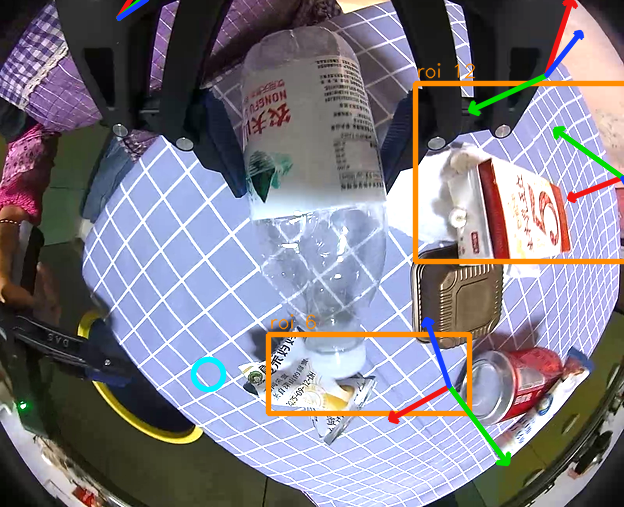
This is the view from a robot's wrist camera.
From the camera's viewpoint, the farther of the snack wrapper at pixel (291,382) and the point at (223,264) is the point at (223,264).
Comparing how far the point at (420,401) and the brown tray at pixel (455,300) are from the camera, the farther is the point at (420,401).
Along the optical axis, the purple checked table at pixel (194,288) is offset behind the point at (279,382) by 26 millimetres.
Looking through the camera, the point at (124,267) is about 148 millimetres away.
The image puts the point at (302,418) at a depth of 166 millimetres.
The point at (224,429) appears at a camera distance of 169 millimetres.
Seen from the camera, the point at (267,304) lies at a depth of 152 millimetres.
